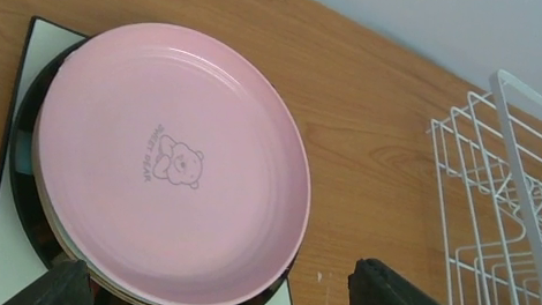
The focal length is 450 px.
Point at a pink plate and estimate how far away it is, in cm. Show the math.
Position in the image: (173, 162)
Opposite edges: (83, 45), (265, 288)
Size in the image = sqrt((265 - 83)^2 + (288 - 45)^2) = 304 px
True size: about 19.5 cm
Distance = focal length * true size / size in the image = 450 * 19.5 / 304 = 28.9 cm
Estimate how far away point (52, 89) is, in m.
0.269
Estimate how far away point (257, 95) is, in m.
0.361
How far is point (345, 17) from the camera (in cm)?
58.8
